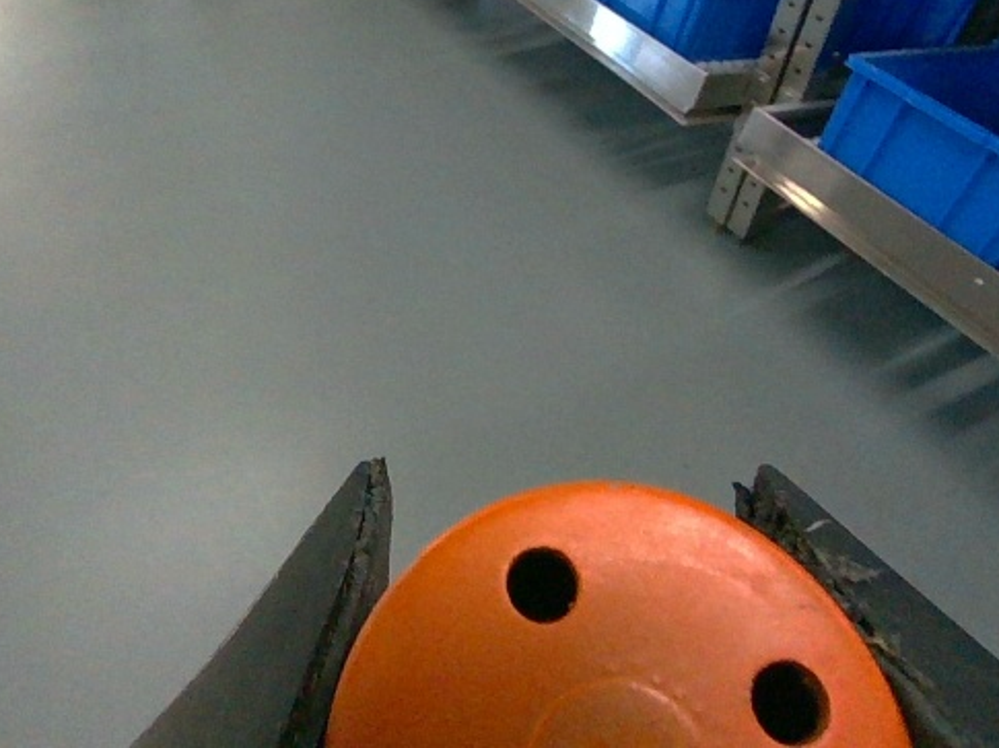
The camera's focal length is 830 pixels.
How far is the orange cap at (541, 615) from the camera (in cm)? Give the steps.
Physical size ≈ 3.9 cm
Endpoints: (371, 615), (845, 615)
Size in the image = 845 − 371 = 474 px
Distance from the camera = focal length × physical size ÷ size in the image = 830 × 3.9 ÷ 474 = 6.8 cm
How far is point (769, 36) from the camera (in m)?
1.519
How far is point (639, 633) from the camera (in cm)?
6.5
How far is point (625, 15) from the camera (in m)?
1.701
